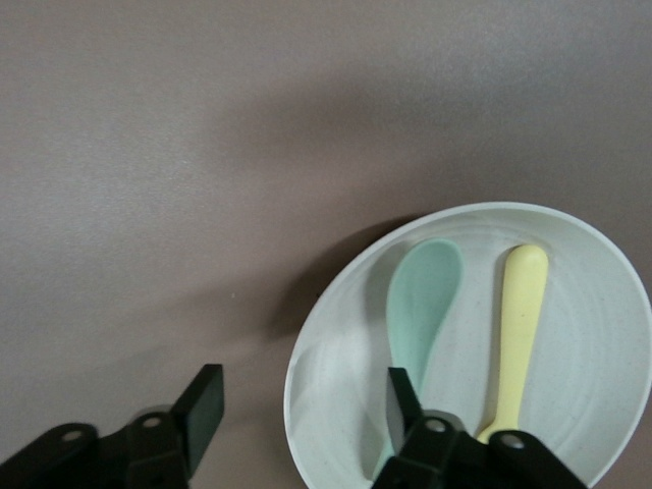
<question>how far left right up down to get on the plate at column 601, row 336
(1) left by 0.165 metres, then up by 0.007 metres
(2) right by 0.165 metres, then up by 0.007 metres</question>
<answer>2</answer>
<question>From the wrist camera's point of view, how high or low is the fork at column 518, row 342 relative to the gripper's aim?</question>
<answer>Up by 0.007 metres</answer>
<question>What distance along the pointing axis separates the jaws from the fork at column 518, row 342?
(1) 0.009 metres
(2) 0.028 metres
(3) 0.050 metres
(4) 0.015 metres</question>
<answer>3</answer>
